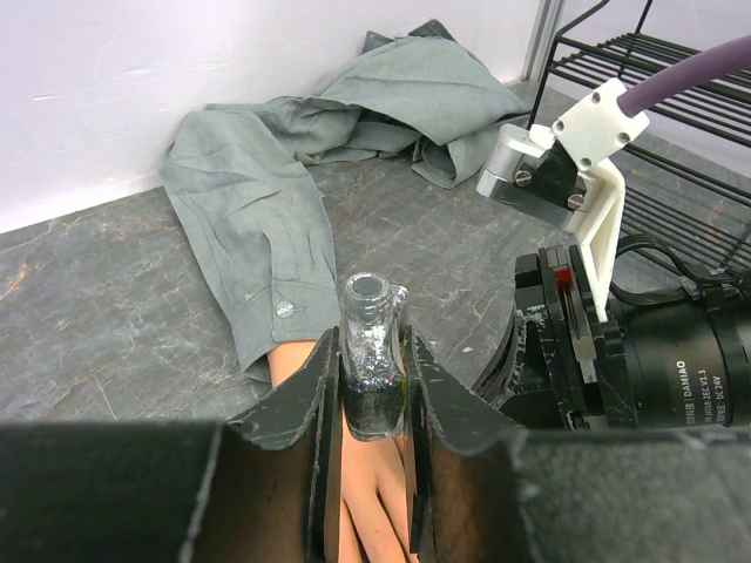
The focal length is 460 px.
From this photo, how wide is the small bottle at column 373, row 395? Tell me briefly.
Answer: The breadth of the small bottle at column 373, row 395 is about 0.014 m.
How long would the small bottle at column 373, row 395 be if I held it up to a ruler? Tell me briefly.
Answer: The longest visible dimension of the small bottle at column 373, row 395 is 0.045 m.
